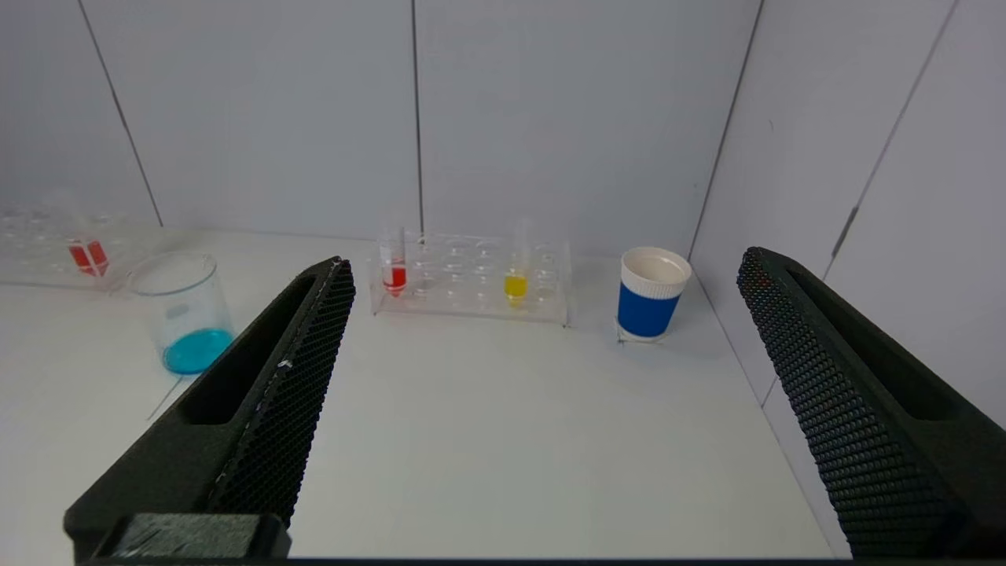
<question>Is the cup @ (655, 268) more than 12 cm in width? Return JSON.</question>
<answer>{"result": false}</answer>
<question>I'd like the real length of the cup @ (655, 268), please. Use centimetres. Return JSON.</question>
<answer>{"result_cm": 11}</answer>
